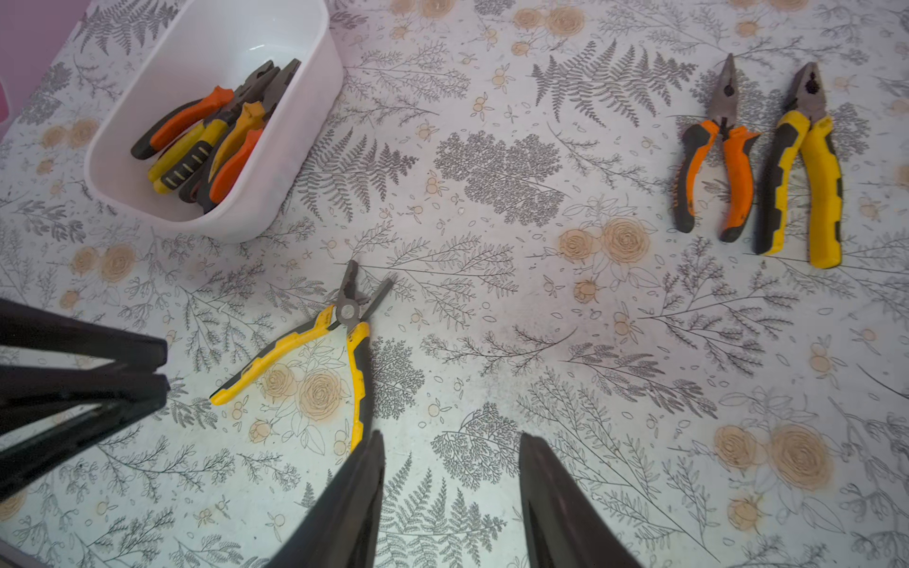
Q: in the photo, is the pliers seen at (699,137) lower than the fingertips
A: No.
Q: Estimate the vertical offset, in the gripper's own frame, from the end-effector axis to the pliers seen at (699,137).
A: The TCP, moving up or down in the gripper's own frame to center on the pliers seen at (699,137), needs to go 2.6 in up.
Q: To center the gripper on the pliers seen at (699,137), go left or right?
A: Horizontally, the pliers seen at (699,137) is offset from the gripper to the right.
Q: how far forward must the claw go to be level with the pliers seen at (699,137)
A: Along where the gripper points, the separation between its tips and the pliers seen at (699,137) is 9.1 in.
